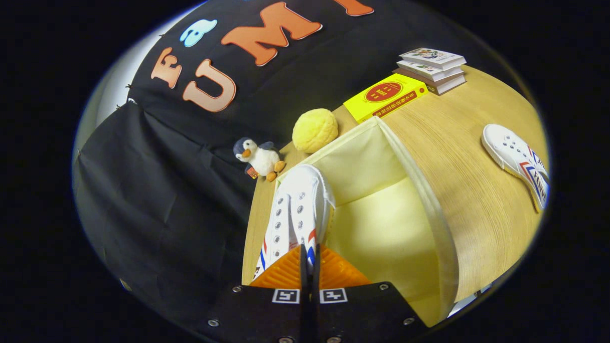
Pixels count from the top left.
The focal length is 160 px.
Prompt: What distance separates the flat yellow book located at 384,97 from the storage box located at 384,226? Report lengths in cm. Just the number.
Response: 43.1

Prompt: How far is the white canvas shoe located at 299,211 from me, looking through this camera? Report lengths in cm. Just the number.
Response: 16.7

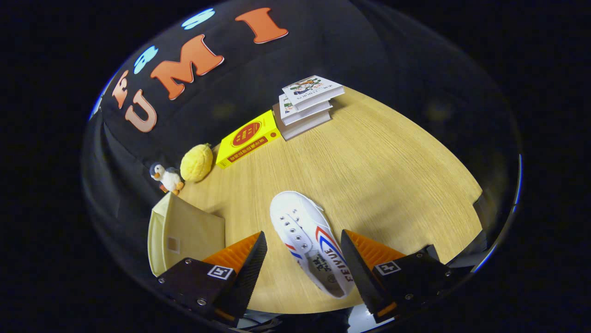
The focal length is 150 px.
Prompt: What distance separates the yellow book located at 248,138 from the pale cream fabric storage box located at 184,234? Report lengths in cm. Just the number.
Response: 40.3

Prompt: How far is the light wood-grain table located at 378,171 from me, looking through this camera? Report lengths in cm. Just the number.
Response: 27.3

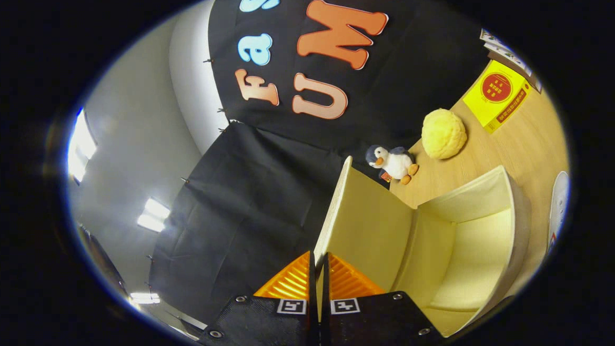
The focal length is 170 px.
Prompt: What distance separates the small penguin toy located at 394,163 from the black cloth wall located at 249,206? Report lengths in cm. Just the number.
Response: 83.7

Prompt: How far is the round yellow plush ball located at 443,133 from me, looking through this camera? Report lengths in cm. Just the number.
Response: 36.5

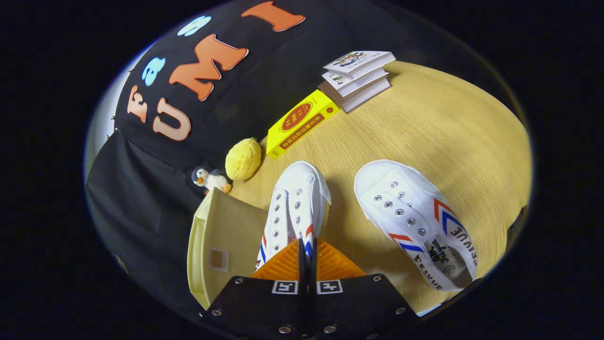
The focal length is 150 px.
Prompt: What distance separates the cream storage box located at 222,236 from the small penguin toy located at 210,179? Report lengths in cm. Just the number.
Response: 59.4

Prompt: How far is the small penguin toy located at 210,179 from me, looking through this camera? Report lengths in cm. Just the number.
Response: 65.1

